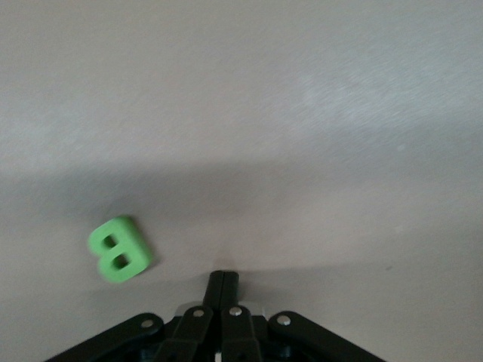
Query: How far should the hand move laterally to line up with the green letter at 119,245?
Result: left by 5.3 cm
